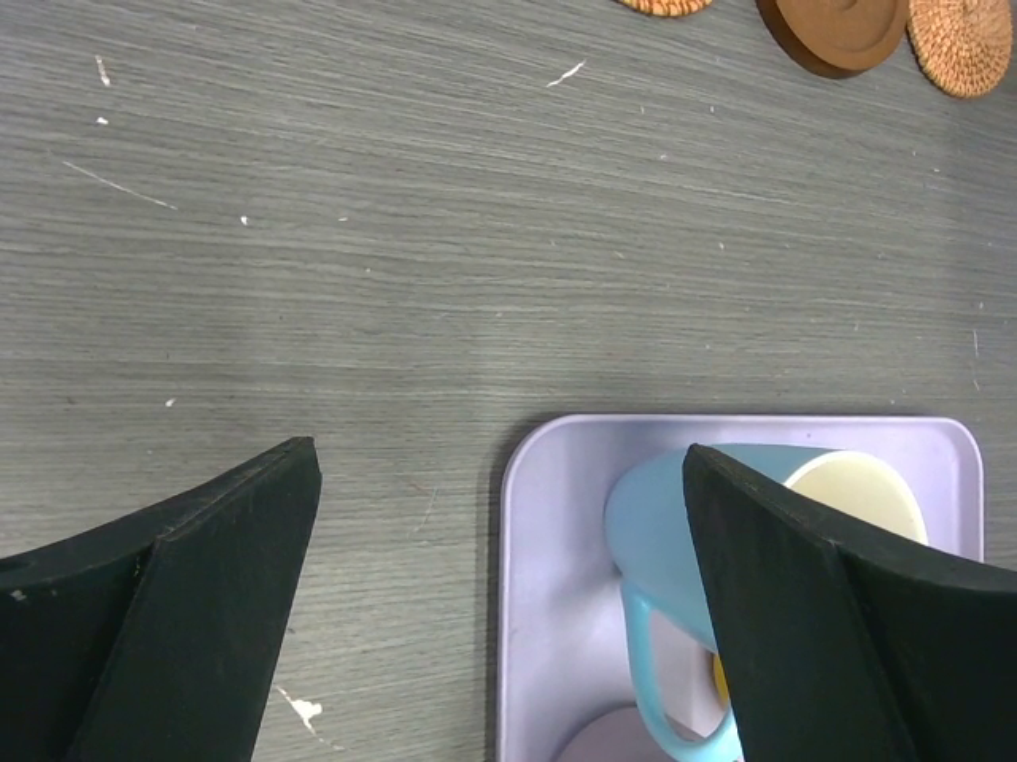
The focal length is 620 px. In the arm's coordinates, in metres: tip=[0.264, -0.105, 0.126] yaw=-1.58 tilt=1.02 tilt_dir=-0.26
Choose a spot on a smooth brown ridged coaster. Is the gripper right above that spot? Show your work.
Smooth brown ridged coaster: at (838, 38)
Going straight down, the gripper lands at: (396, 446)
Error right in the image ≈ 0.233 m
Error up in the image ≈ 0.224 m
Image right, in the arm's axes = (cos(yaw), sin(yaw)) = (cos(-1.58), sin(-1.58)) = (-0.009, -1.000)
Image up, in the arm's axes = (-sin(yaw), cos(yaw)) = (1.000, -0.009)
Move = error right × image right + error up × image up = 0.233 × (-0.009, -1.000) + 0.224 × (1.000, -0.009) = (0.222, -0.235) m
New position = tip + move = (0.264, -0.105) + (0.222, -0.235) = (0.486, -0.340) m
Length of the move = √(0.222² + (-0.235)²) = 0.323 m
Lined up (within 0.02 m)? 0.323 ≥ 0.02, so no
